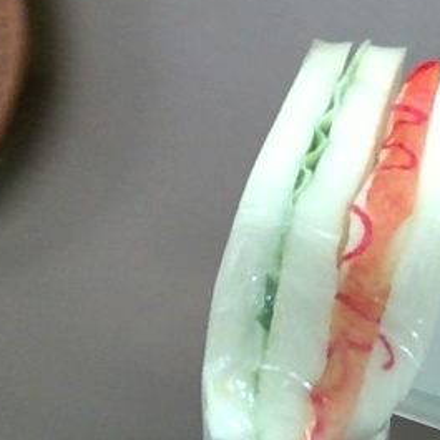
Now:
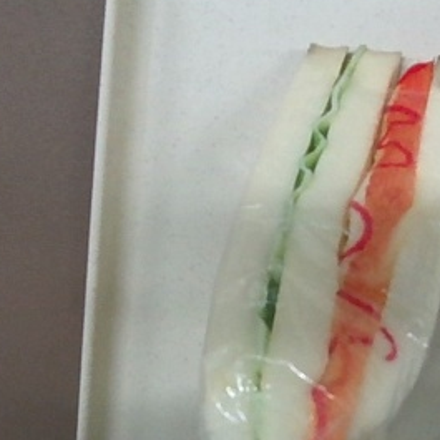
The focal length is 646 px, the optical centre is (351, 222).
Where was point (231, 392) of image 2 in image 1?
moved
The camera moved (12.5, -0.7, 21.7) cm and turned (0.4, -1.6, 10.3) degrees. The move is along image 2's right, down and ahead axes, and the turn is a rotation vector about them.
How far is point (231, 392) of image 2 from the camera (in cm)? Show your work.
In image 1: it moved, so can't triangulate
Estimated depth ≈ 12.5 cm
